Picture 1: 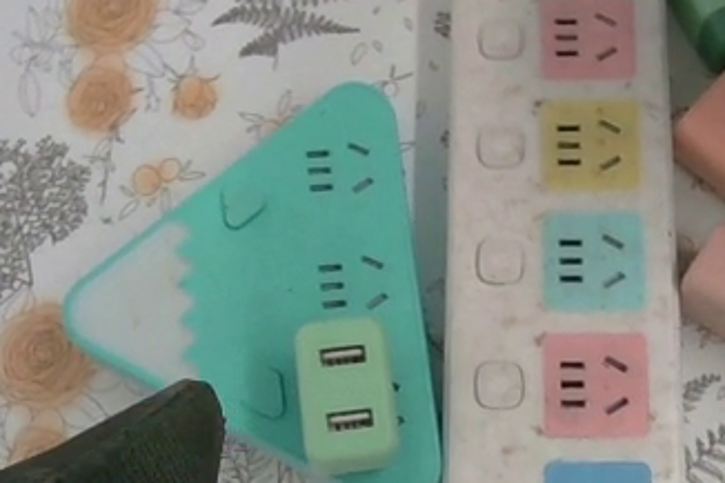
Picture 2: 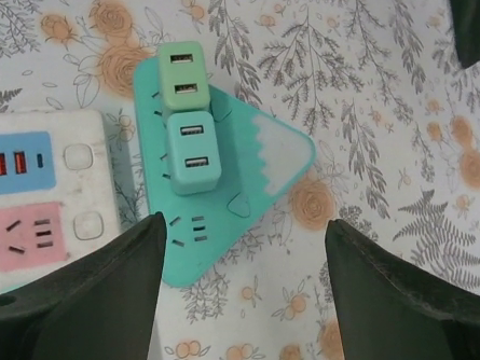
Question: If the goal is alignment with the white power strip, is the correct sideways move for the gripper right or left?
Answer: Left.

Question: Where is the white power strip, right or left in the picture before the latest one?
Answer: Right.

